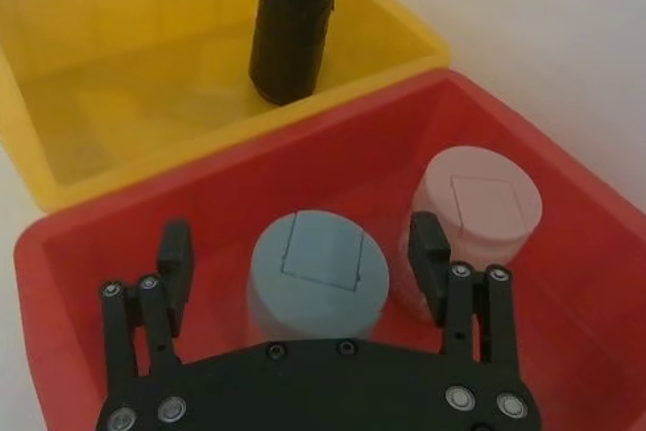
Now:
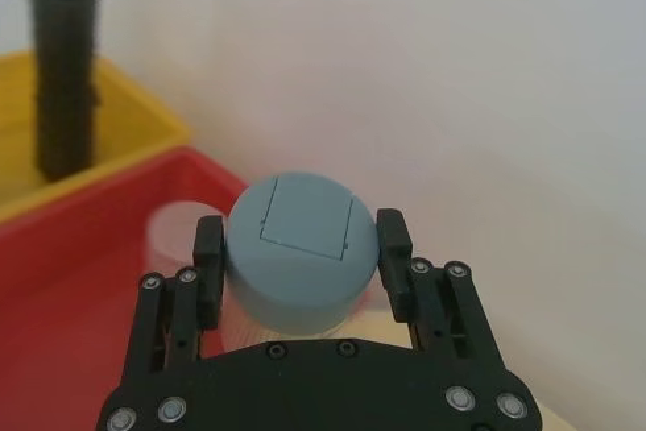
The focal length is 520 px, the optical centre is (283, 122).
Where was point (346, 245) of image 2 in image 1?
moved
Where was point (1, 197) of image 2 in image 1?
[213, 112]
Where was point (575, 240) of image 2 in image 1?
out of view
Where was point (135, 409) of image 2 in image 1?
on the gripper
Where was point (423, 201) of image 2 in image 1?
out of view
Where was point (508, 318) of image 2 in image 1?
out of view
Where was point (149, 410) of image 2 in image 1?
on the gripper
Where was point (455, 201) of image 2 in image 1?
out of view
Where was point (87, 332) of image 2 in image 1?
hidden
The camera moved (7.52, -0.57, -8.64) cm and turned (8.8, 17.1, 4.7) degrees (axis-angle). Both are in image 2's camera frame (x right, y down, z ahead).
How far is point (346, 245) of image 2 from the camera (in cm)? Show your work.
Match in image 1: it moved, so can't triangulate
Depth by eye ~ 16.5 cm
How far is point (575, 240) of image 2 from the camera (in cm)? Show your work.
Match in image 1: out of view, so can't triangulate
Depth by eye ~ 28.2 cm
